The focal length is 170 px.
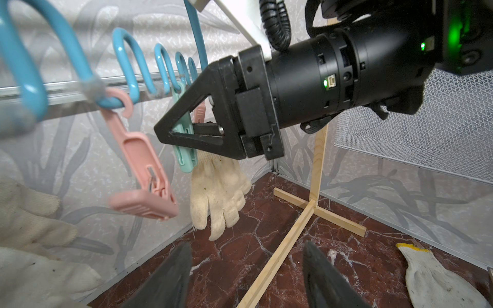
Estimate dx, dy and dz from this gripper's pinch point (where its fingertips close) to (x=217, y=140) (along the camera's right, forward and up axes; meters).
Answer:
(-0.023, 0.043, 0.060)

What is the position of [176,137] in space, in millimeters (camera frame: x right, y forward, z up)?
(-58, 144, 12)

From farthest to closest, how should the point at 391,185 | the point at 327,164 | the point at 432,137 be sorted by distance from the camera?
the point at 327,164 → the point at 391,185 → the point at 432,137

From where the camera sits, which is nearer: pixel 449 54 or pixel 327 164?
pixel 449 54

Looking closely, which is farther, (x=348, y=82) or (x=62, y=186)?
(x=62, y=186)

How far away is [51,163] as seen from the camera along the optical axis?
30.3cm

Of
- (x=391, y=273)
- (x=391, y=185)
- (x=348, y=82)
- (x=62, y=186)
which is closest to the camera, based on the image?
(x=348, y=82)

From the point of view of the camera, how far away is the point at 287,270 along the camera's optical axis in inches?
15.42

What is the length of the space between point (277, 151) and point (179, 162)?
96mm

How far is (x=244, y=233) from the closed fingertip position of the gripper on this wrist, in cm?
41.8

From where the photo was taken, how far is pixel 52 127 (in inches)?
11.52

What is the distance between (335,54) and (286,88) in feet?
0.120

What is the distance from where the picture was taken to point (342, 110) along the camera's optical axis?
134 mm

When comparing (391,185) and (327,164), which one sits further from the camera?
(327,164)

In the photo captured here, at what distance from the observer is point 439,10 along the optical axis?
0.101m

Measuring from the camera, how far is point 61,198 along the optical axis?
0.323 meters

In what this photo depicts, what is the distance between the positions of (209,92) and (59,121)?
350 millimetres

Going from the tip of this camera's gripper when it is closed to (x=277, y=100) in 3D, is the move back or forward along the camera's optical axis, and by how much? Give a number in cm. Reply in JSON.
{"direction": "forward", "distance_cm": 2.5}

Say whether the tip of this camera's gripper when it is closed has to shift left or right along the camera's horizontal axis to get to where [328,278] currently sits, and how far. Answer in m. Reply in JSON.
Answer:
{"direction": "right", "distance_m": 0.032}

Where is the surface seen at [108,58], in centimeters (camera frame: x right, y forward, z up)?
(-25.5, 32.1, 16.6)

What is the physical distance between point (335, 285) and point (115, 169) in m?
0.442

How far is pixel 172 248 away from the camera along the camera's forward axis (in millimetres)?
459

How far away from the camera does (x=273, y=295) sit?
1.150 feet

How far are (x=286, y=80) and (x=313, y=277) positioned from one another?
0.106 meters

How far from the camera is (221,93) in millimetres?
109

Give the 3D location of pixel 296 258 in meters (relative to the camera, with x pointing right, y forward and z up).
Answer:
(0.123, 0.411, -0.235)

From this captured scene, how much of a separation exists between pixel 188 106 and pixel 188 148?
47 millimetres
